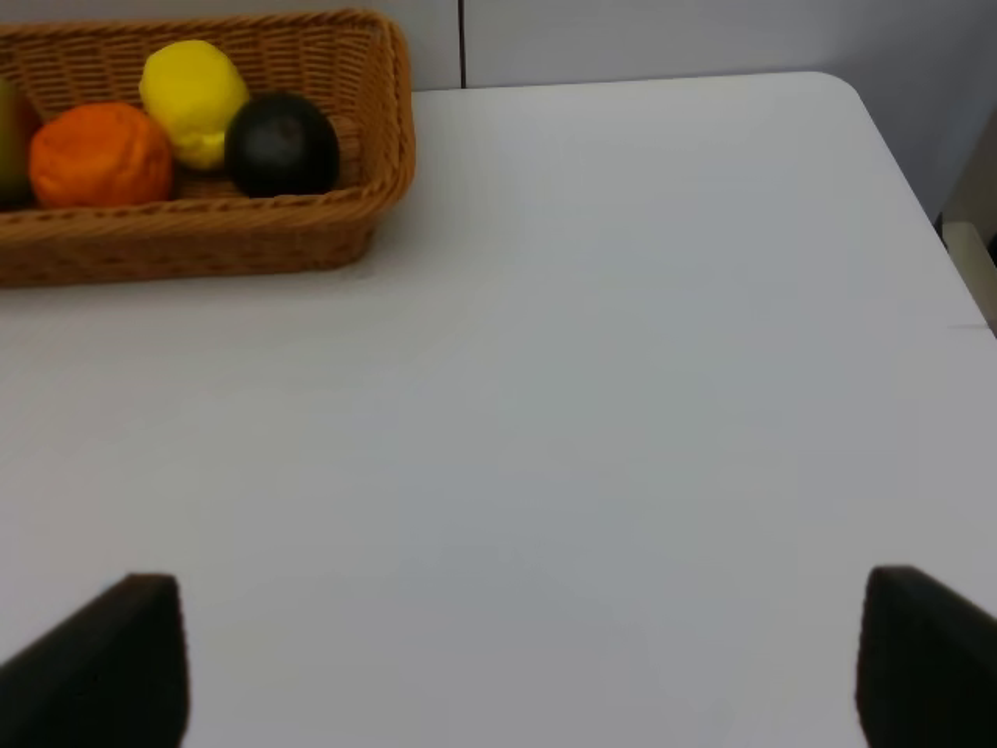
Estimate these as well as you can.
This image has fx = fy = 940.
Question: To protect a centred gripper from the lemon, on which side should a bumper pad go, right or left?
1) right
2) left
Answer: 2

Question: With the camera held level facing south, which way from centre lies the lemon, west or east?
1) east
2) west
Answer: 1

